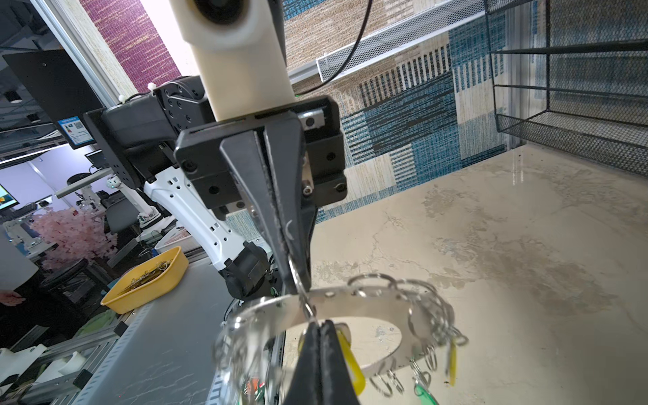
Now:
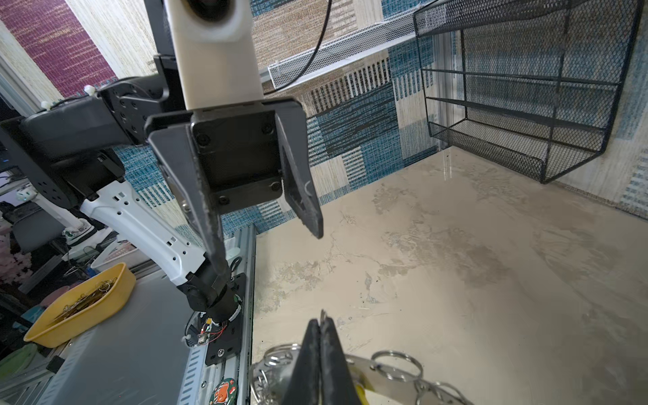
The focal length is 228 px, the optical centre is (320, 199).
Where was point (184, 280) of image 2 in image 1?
[223, 266]
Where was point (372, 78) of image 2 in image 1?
[428, 68]
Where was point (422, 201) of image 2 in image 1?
[485, 206]
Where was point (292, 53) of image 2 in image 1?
[341, 45]
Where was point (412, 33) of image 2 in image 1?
[480, 12]
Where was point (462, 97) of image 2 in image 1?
[543, 85]
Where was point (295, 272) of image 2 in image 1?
[333, 272]
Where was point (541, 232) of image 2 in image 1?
out of view
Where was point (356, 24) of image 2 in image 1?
[413, 9]
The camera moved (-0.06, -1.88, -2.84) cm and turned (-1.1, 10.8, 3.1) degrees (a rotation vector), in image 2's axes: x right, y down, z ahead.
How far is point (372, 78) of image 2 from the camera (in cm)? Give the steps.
Match in image 1: (428, 68)
Lens distortion: small, but non-square pixels can throw off triangulation
Estimated depth ≈ 67.2 cm
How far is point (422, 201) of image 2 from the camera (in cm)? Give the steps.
Match in image 1: (485, 206)
Lens distortion: small
Without the rotation = (485, 206) rotated by (1.1, -10.8, -3.1) degrees = (427, 194)
Parallax in y = 194 − 201 = -7 px, too small to triangulate
Estimated depth ≈ 59.5 cm
